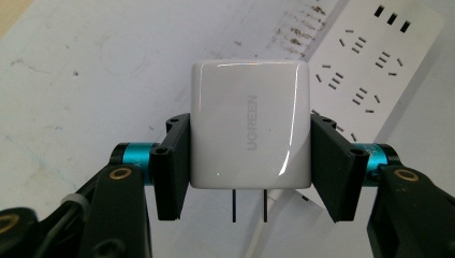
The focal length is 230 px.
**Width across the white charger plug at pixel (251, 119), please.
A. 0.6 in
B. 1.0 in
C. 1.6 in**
C.

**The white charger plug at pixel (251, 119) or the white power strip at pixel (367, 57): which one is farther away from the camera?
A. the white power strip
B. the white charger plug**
A.

